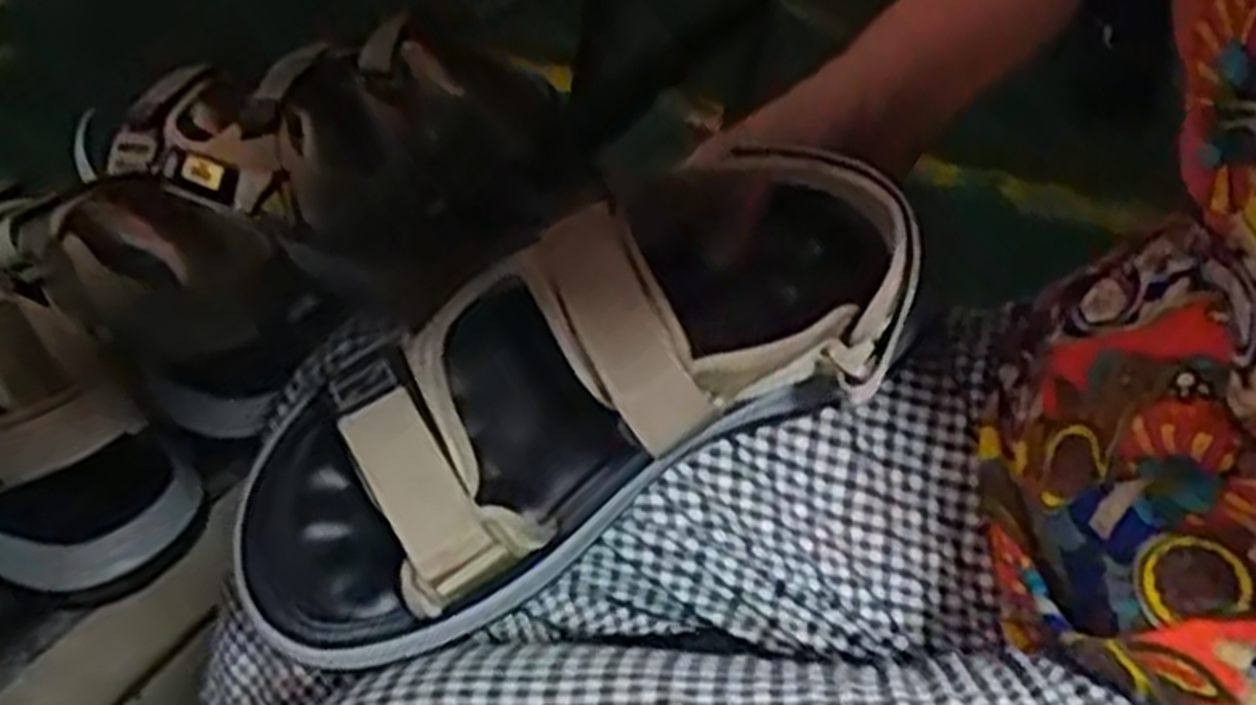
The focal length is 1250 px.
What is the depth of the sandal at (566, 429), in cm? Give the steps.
Edge pixels: (233, 578), (921, 231)
Real span ≈ 26.9 cm
Apparent span = √((921 - 233)² + (578 - 231)²) = 771 px
Depth = focal length × real span / apparent span = 1250 × 26.9 / 771 = 43.6 cm
